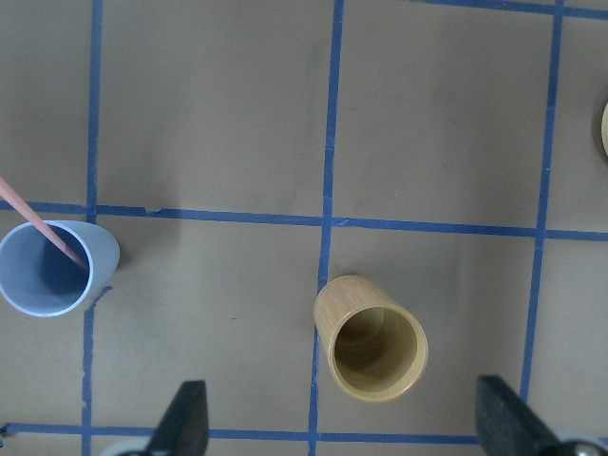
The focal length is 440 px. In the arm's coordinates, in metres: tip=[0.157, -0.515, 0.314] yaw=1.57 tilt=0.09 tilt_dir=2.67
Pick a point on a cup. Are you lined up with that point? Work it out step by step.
Cup: at (52, 268)
Where the gripper would land: (306, 278)
Error right in the picture ≈ -0.252 m
Error up in the picture ≈ 0.020 m
Picture right, in the arm's axes = (cos(yaw), sin(yaw)) = (cos(1.57), sin(1.57)) = (0.001, 1.000)
Picture up, in the arm's axes = (-sin(yaw), cos(yaw)) = (-1.000, 0.001)
Move = error right * picture right + error up * picture up = -0.252 * (0.001, 1.000) + 0.020 * (-1.000, 0.001) = (-0.020, -0.252) m
Target = tip + move = (0.157, -0.515) + (-0.020, -0.252) = (0.137, -0.767) m
Length of the move = sqrt((-0.020)^2 + (-0.252)^2) = 0.253 m
Lined up (within 0.02 m)? 0.253 >= 0.02, so no
